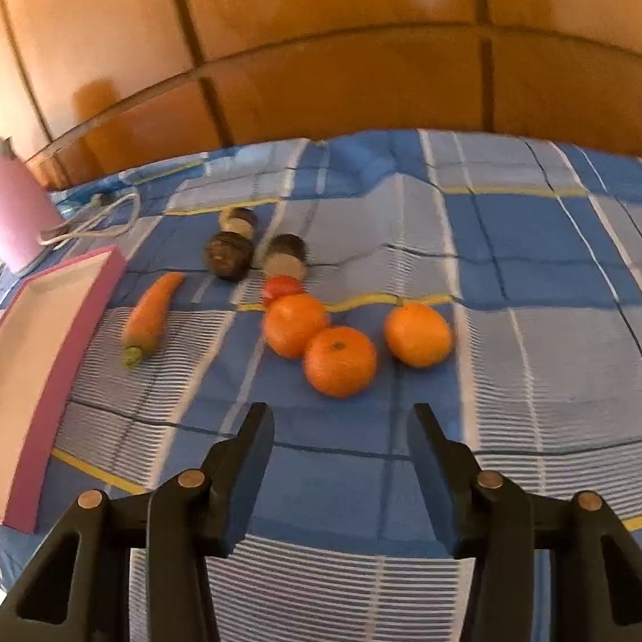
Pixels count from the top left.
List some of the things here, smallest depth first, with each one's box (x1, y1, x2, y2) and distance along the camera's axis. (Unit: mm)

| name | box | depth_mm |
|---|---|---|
| orange carrot | [122, 272, 185, 368] | 238 |
| red tomato | [261, 275, 305, 307] | 247 |
| brown mushroom | [263, 234, 307, 281] | 259 |
| brown mushroom | [204, 207, 257, 281] | 278 |

